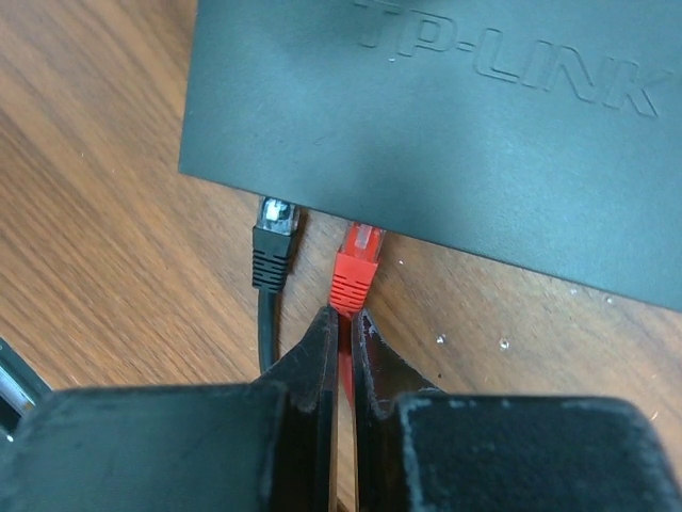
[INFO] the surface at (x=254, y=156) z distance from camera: 11.2 cm
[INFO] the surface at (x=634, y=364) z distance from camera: 14.1 cm
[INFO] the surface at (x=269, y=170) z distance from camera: 11.3 cm
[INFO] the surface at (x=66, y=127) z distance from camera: 15.0 cm
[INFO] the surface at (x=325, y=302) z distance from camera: 15.3 cm
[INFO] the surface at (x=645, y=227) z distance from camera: 10.7 cm
